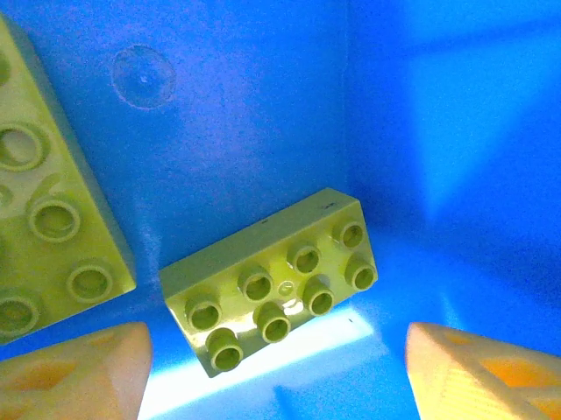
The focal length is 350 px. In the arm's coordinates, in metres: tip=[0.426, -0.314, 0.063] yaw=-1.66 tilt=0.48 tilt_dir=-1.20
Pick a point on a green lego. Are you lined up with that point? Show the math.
Green lego: pixel (248, 289)
Spot straight below the gripper: (260, 318)
Gap right in the image ≈ -0.004 m
Gap up in the image ≈ 0.010 m
Image right, in the arm's axes = (cos(yaw), sin(yaw)) = (cos(-1.66), sin(-1.66)) = (-0.089, -0.996)
Image up, in the arm's axes = (-sin(yaw), cos(yaw)) = (0.996, -0.089)
Move = gap right × image right + gap up × image up = -0.004 × (-0.089, -0.996) + 0.010 × (0.996, -0.089) = (0.010, 0.003) m
New position = tip + move = (0.426, -0.314) + (0.010, 0.003) = (0.436, -0.311) m
Length of the move = √(0.010² + 0.003²) = 0.010 m
Lined up (within 0.02 m)? 0.010 < 0.02, so yes
